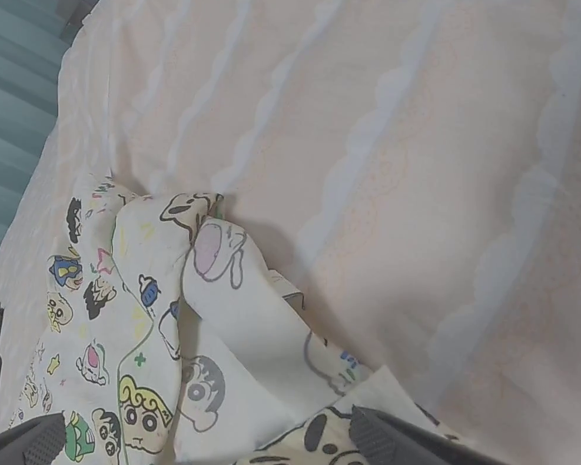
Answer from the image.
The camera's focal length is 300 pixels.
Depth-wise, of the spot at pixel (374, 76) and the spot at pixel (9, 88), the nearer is the spot at pixel (374, 76).
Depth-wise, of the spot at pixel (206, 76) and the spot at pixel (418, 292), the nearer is the spot at pixel (418, 292).
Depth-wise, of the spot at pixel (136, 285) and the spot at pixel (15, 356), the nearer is the spot at pixel (136, 285).
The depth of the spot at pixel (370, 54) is 0.160 metres.
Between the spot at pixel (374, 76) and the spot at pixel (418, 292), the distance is 0.109 metres.
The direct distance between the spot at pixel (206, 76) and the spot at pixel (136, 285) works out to 0.183 metres.
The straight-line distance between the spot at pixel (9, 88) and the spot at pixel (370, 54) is 1.619 metres.
